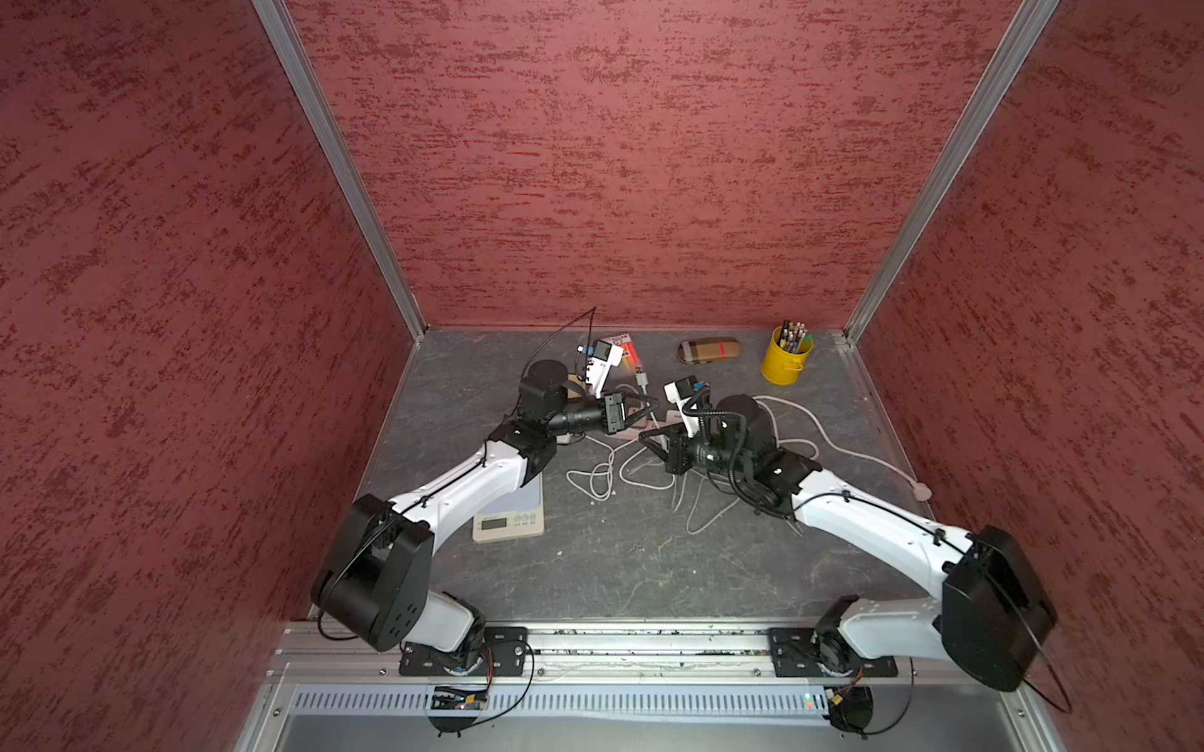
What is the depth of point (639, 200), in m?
0.96
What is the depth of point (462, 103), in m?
0.83
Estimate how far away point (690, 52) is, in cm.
75.9
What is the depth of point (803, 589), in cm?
82.9
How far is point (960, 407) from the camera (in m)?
0.89
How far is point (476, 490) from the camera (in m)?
0.53
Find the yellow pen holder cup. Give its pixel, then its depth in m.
(790, 343), 0.999 m
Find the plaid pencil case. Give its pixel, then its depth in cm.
(700, 350), 114.8 cm
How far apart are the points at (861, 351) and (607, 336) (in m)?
0.70
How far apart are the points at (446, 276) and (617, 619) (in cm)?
87.4
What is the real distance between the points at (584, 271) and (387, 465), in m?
0.63
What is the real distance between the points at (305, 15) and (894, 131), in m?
1.05
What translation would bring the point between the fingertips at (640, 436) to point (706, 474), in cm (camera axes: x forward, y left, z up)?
-6.1, -10.1, -5.1
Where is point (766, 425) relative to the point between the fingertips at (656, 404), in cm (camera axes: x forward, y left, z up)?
-13.9, -13.8, -1.8
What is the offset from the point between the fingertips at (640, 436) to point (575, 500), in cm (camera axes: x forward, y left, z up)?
14.5, 12.4, -15.1
